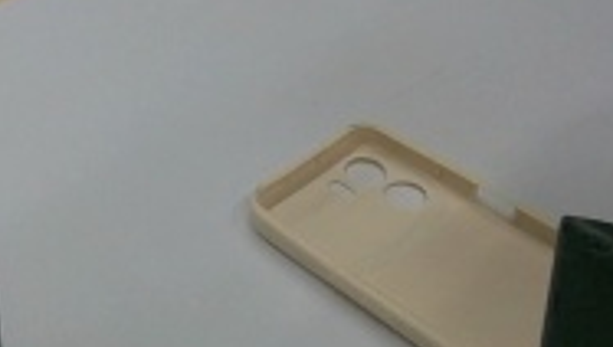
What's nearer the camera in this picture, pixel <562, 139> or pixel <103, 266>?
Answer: pixel <103, 266>
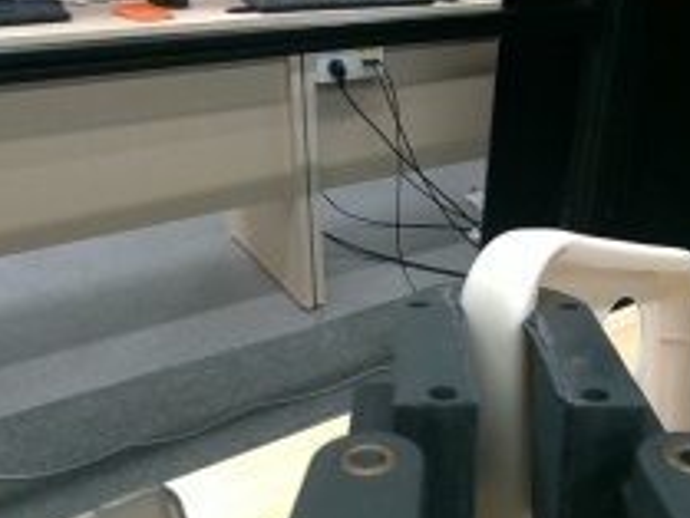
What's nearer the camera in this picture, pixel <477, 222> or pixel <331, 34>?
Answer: pixel <331, 34>
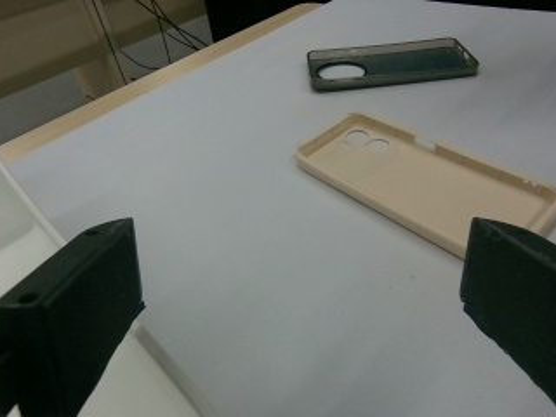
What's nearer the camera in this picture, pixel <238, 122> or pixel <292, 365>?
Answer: pixel <292, 365>
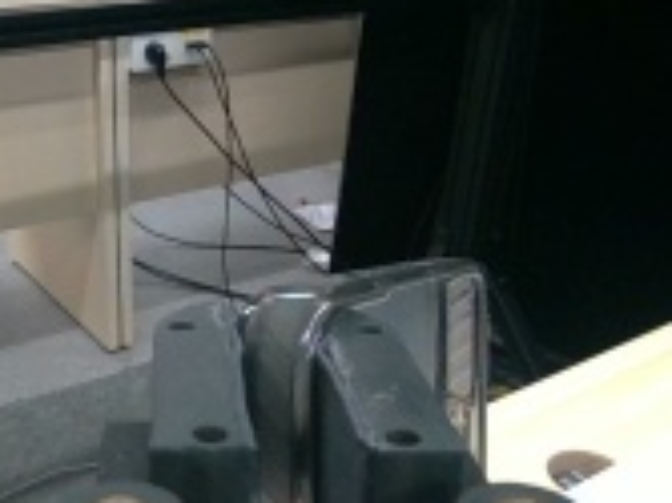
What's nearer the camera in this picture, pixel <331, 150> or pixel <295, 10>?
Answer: pixel <295, 10>
